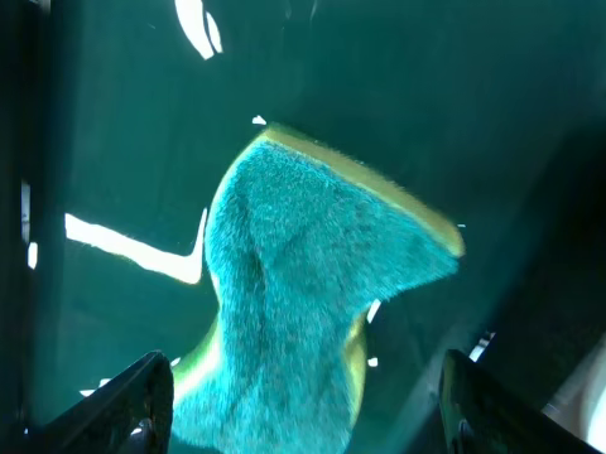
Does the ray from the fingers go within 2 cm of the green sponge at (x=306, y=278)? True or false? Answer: True.
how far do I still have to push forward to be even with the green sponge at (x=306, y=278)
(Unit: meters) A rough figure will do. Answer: About 0.03 m, forward only.
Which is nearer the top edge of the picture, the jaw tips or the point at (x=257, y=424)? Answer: The jaw tips are nearer the top of the picture than the point at (x=257, y=424).
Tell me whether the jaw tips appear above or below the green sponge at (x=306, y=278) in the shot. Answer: The jaw tips appear below the green sponge at (x=306, y=278) in the shot.
